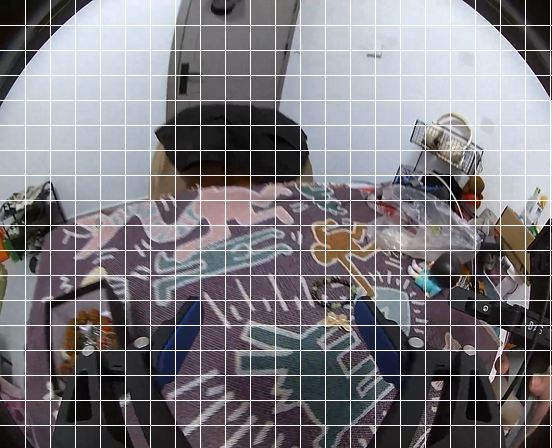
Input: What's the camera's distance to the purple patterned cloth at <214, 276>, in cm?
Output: About 29 centimetres.
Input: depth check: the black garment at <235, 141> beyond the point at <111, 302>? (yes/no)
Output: Yes.
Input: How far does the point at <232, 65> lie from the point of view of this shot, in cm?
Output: About 112 centimetres.
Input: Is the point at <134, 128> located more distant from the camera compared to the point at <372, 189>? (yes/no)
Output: Yes.
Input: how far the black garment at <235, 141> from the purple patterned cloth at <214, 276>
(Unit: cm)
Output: About 45 centimetres.
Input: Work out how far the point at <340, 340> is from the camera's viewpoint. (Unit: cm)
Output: About 24 centimetres.
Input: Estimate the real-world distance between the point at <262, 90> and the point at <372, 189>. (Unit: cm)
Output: About 134 centimetres.
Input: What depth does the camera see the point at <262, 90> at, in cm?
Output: About 136 centimetres.
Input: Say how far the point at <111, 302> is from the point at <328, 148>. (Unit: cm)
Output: About 129 centimetres.
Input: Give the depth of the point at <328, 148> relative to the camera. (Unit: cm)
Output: About 119 centimetres.
